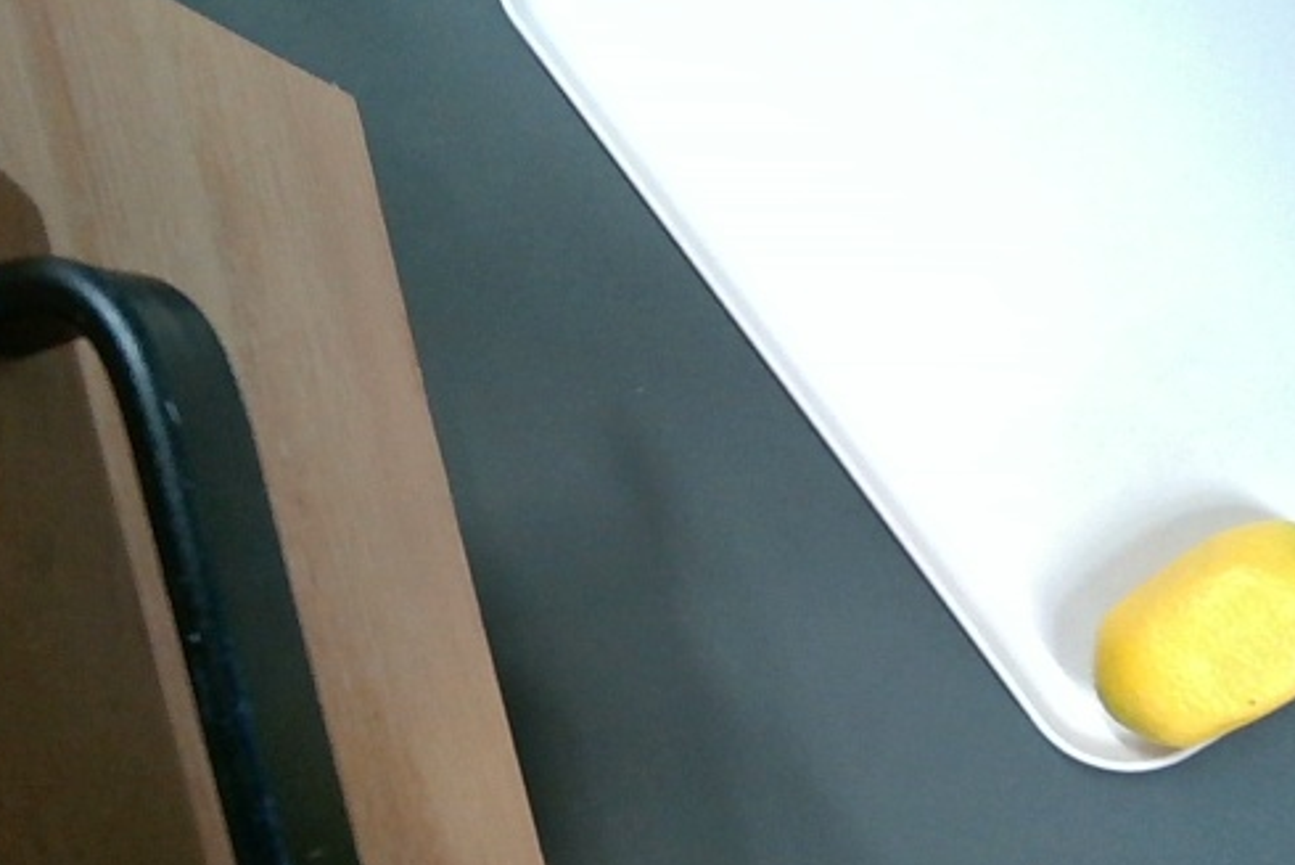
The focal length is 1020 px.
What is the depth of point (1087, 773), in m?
0.358
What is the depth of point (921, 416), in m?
0.358
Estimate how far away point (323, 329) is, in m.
0.205
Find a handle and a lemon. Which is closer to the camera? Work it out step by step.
Handle: at (151, 337), depth ≈ 10.8 cm
Lemon: at (1248, 615), depth ≈ 29.7 cm
Compare the depths: 10.8 < 29.7
Closer to the camera: handle
